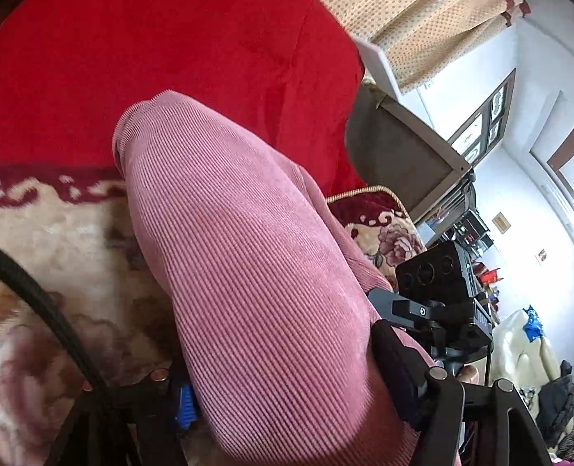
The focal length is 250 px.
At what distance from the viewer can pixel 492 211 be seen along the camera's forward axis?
2.508m

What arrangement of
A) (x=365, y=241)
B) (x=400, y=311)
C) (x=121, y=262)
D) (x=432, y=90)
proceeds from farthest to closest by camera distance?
(x=432, y=90), (x=365, y=241), (x=121, y=262), (x=400, y=311)

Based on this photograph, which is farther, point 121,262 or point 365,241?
point 365,241

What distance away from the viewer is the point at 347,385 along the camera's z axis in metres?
0.067

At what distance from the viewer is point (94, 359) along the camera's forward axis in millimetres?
115

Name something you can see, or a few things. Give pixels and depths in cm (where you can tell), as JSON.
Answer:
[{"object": "floral bed cover", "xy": [30, 263]}, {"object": "red blanket", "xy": [153, 66], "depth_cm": 26.5}]

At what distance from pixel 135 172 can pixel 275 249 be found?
75 millimetres

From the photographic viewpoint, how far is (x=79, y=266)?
14.9cm

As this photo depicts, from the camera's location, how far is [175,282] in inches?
3.08

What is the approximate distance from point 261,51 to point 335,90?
0.857ft

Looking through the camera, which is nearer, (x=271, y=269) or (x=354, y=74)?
(x=271, y=269)

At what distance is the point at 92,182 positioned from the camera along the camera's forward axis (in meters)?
0.218

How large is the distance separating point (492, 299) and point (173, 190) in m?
3.880

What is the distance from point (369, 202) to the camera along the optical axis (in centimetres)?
62.9

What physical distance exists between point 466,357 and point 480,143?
11.393 feet

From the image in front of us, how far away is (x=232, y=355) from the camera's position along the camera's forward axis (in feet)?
0.224

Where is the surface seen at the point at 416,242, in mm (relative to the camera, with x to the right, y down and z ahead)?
(342, 19, 607)

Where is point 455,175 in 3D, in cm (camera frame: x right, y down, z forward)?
(58.5, -21.8, 72.4)
